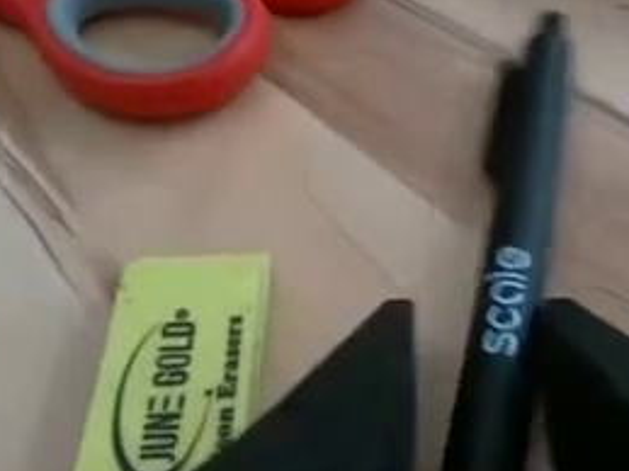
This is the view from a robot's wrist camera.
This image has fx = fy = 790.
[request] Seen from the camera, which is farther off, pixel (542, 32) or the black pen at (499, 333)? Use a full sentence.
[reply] Given pixel (542, 32) and the black pen at (499, 333), the farther one from the lens is pixel (542, 32).
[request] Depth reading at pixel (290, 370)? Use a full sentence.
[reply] From the lens, pixel (290, 370) is about 9.3 centimeters away.
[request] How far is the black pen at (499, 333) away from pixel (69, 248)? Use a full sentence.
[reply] Measured in 3D, the distance from the black pen at (499, 333) to pixel (69, 248) is 5.7 centimeters.
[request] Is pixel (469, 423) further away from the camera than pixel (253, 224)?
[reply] no
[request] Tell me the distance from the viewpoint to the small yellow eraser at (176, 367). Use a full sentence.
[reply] The depth at the small yellow eraser at (176, 367) is 8.9 centimeters.
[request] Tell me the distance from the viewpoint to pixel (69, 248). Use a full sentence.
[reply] The camera's distance to pixel (69, 248) comes out to 10.8 centimeters.
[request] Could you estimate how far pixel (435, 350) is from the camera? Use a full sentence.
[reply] Seen from the camera, pixel (435, 350) lies at a depth of 9.6 centimeters.
